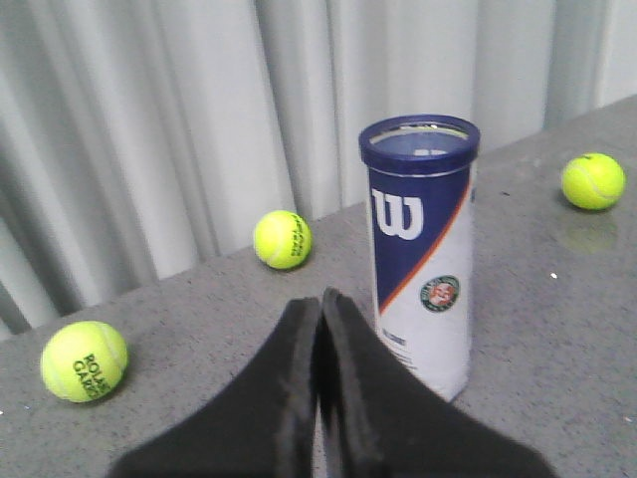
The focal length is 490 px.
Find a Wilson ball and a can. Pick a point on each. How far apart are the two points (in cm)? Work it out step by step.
Wilson ball: at (85, 358), depth ≈ 40.9 cm
Can: at (419, 156), depth ≈ 28.3 cm
Offset in the image plane ≈ 29.5 cm
Depth offset = 40.9 - 28.3 = 12.6 cm
Distance = √(offset in the image plane² + depth offset²) = √(29.5² + 12.6²) = 32.1 cm
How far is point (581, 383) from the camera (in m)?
0.39
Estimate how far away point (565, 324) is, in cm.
45.0
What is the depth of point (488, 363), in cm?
42.1
